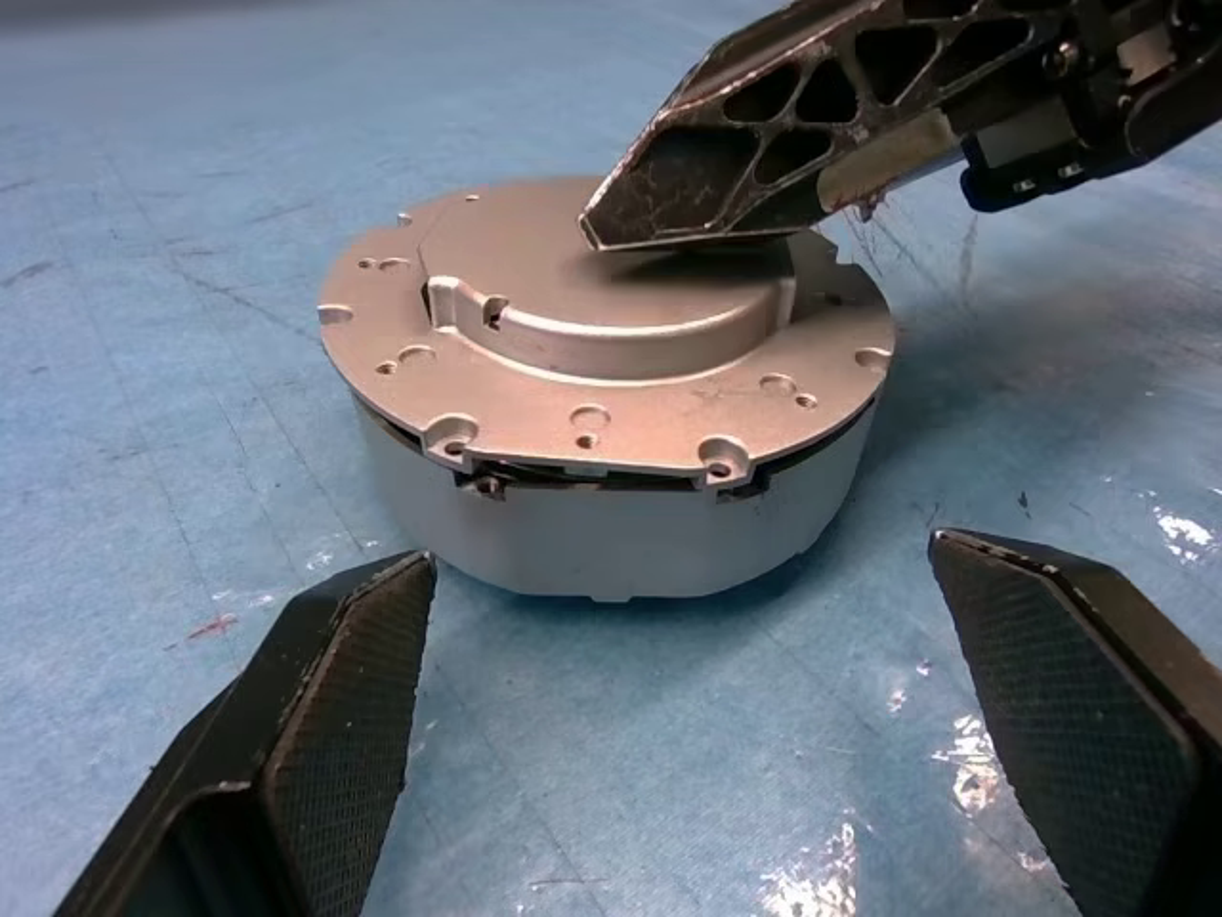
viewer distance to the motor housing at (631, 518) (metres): 0.105
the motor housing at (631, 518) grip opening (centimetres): 5.8
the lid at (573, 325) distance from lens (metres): 0.111
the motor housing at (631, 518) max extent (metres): 0.090
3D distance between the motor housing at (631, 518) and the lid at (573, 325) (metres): 0.030
